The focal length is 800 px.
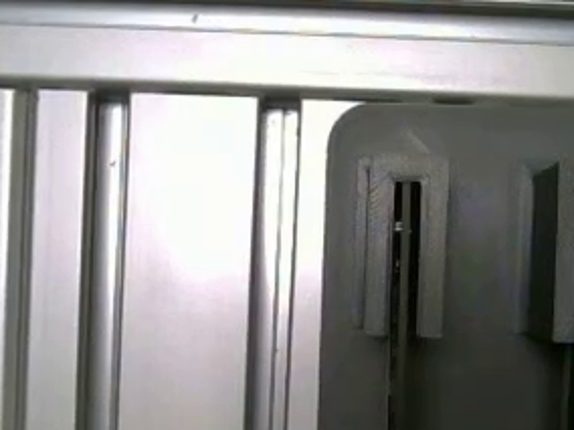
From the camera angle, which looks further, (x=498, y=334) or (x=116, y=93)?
(x=116, y=93)

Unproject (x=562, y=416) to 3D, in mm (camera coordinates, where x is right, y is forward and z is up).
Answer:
(61, 168, -44)

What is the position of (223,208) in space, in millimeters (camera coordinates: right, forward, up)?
(-14, 187, 1)

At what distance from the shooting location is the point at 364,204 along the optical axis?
0.554 feet

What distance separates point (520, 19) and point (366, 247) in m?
0.07

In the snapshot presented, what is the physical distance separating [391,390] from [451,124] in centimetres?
6.0

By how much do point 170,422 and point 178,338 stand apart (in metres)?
0.02

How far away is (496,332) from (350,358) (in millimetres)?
33

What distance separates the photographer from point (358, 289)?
6.46 inches

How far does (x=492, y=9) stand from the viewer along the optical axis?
0.19 m

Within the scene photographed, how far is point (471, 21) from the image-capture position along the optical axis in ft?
0.62

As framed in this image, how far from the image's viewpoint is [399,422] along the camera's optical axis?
0.524 feet

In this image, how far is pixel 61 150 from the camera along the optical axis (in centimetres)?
19.0

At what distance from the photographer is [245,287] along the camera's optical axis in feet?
0.61

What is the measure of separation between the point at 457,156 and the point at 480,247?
21 mm

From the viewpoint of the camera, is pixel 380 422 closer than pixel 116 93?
Yes

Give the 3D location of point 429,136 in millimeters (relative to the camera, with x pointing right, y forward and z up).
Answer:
(32, 176, 17)

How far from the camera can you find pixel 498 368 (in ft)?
0.56

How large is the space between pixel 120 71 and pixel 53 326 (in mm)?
61

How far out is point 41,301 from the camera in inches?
7.41
